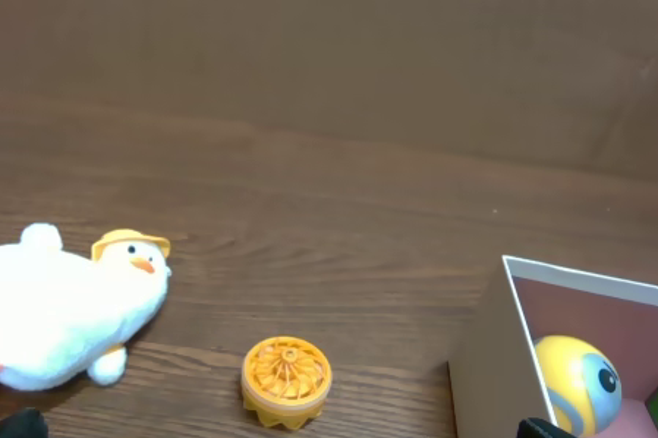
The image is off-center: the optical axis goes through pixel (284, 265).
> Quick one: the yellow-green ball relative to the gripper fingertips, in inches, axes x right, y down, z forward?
6.3, 0.9, 6.2
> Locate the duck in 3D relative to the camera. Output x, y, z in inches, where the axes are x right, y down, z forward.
-4.7, 0.9, 9.3
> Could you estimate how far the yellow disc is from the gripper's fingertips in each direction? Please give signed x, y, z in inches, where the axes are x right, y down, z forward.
0.1, 1.0, 7.1
